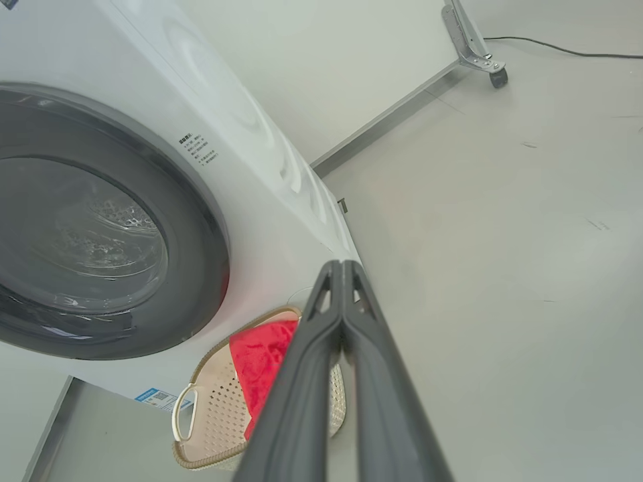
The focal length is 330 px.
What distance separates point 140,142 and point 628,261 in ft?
2.199

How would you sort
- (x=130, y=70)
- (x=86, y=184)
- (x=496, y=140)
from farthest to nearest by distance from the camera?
(x=496, y=140) > (x=86, y=184) > (x=130, y=70)

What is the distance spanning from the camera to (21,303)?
0.536 meters

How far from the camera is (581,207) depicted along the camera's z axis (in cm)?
54.1

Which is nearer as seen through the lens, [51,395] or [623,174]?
[623,174]

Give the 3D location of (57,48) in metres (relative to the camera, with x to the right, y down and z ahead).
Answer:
(-0.290, -0.212, 0.368)

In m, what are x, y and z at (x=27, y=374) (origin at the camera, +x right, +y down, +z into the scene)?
(-0.939, 0.423, 0.995)

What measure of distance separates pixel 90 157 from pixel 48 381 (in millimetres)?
1041

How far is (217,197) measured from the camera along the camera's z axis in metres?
0.490

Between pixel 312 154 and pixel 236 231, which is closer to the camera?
pixel 236 231

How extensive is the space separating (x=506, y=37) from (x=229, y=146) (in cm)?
111.9

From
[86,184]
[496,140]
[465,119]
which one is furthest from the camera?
[465,119]

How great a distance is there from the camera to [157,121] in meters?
0.426

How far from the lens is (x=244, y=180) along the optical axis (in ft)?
1.585

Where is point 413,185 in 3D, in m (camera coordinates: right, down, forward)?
(0.241, -0.147, 0.869)

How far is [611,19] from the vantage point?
829mm

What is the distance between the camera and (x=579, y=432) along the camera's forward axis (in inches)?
13.68

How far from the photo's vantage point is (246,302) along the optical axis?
602mm

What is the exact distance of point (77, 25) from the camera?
360mm

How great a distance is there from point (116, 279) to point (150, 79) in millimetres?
351

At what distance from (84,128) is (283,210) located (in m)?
0.265

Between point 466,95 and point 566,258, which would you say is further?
point 466,95

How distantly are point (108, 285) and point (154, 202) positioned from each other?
0.247 m
